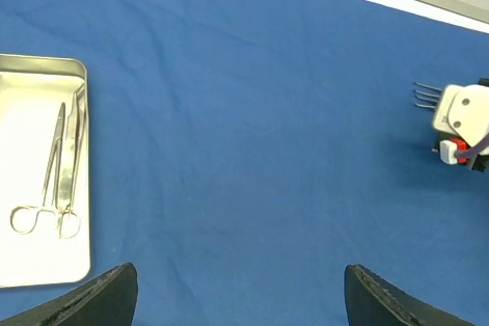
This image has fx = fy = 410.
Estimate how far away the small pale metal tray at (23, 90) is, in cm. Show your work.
Real size ~ 21.0 cm
Edge pixels: (30, 57), (30, 284)
Apparent size = 284 - 57 = 227 px
Distance = focal length * real size / apparent size = 410 * 21.0 / 227 = 37.9 cm
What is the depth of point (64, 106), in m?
0.383
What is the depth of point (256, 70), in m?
0.451
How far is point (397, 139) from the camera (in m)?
0.484
